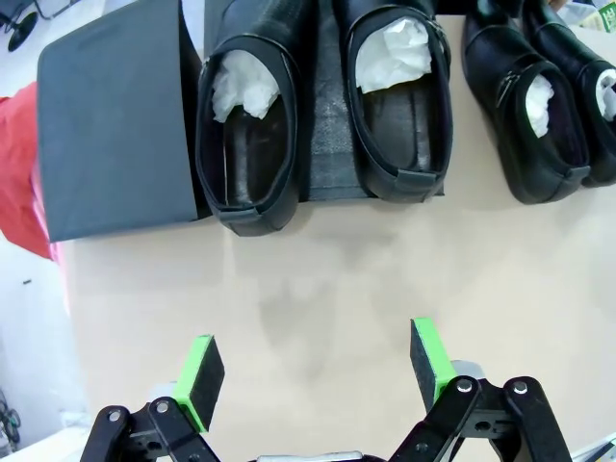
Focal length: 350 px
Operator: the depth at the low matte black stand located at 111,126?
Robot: 31.1 cm
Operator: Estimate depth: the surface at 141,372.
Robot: 37.8 cm
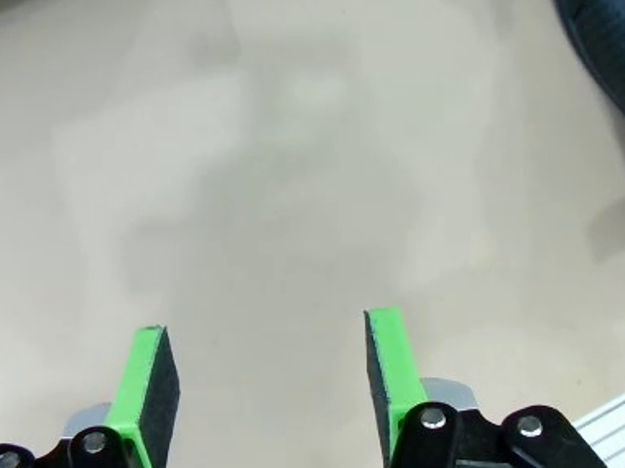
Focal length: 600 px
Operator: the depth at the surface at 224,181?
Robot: 30.3 cm
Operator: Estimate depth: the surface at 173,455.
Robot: 33.5 cm
